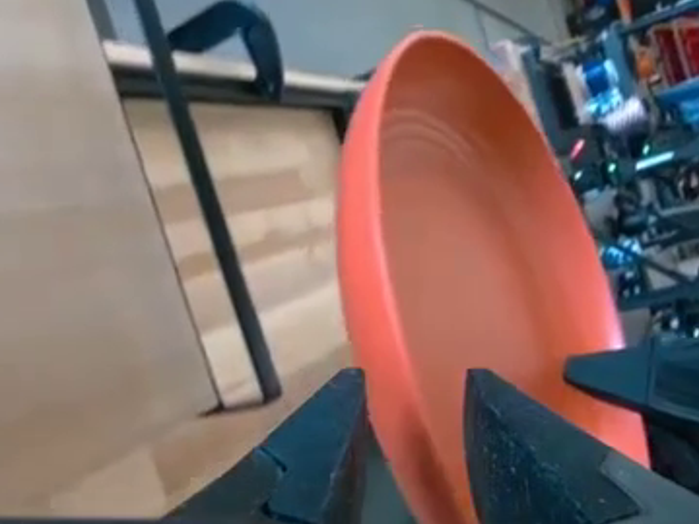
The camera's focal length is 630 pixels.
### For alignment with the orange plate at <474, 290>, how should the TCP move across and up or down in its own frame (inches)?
Right: 1.2 in and down: 1.0 in.

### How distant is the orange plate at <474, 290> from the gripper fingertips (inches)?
~5.2 in.

